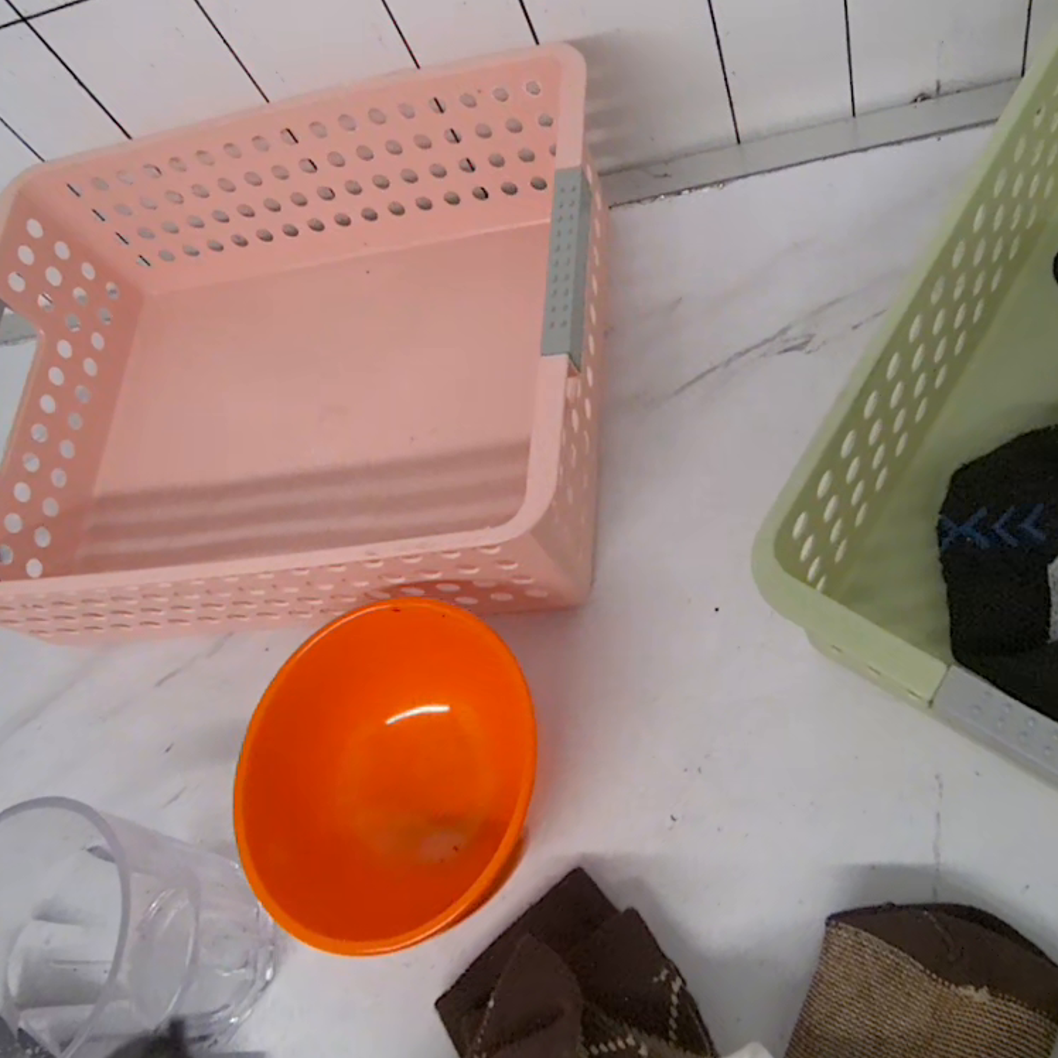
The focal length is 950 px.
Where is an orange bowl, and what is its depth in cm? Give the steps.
Position in the image: (393, 734)
Edge pixels: (242, 749), (528, 805)
Size in the image = sqrt((528 - 242)^2 + (805 - 749)^2) = 291 px
True size: about 10.3 cm
Distance from the camera = focal length * true size / size in the image = 950 * 10.3 / 291 = 33.6 cm
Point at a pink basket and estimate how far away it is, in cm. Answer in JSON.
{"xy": [309, 286], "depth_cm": 49.5}
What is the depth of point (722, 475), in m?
0.39
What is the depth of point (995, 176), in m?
0.32
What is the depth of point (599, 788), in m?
0.36
